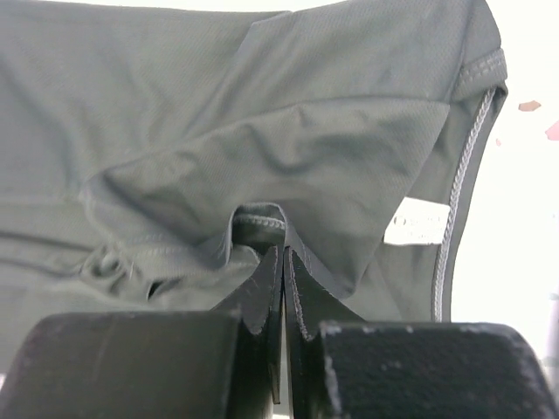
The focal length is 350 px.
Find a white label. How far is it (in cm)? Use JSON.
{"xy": [417, 223], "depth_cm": 18.4}
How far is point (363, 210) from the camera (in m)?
0.176
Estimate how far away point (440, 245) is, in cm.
18.5
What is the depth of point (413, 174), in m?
0.163
